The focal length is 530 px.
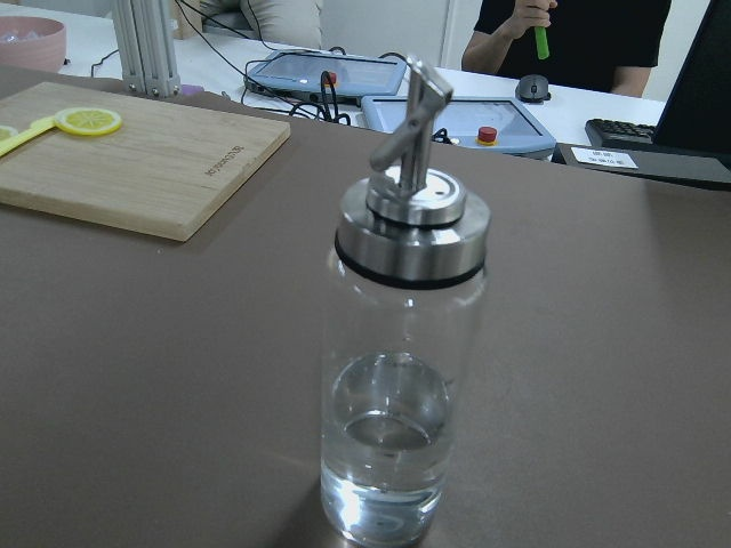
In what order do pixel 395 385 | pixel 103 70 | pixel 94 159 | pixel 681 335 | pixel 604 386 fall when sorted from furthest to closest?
pixel 103 70 → pixel 94 159 → pixel 681 335 → pixel 604 386 → pixel 395 385

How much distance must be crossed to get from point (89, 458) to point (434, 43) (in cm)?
245.7

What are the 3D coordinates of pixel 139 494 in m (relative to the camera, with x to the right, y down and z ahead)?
(-0.112, 0.110, 0.260)

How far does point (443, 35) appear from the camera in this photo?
237.3cm

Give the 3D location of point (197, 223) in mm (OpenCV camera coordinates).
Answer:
(-142, -41, 442)

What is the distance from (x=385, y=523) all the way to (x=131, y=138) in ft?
1.55

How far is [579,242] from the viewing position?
18.75 inches

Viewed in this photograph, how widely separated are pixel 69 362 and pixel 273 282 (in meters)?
0.14

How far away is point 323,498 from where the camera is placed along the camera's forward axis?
0.26 metres

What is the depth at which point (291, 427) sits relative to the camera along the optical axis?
29.7cm

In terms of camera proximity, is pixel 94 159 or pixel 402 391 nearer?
pixel 402 391

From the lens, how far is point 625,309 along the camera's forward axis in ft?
1.32

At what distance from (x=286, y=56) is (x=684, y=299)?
3.197ft

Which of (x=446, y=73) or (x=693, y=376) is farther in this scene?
(x=446, y=73)

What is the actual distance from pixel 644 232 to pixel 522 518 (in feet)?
1.11

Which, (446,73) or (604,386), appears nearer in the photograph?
(604,386)

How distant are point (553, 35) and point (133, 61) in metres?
1.09

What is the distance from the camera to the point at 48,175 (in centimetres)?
47.5

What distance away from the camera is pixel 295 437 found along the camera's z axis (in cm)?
29.2

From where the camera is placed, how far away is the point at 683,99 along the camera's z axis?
1.865ft

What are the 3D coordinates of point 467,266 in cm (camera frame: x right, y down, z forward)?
(3.2, -0.2, 16.7)

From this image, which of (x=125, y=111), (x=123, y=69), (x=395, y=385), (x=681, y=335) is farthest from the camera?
(x=123, y=69)

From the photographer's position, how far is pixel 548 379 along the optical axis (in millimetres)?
341
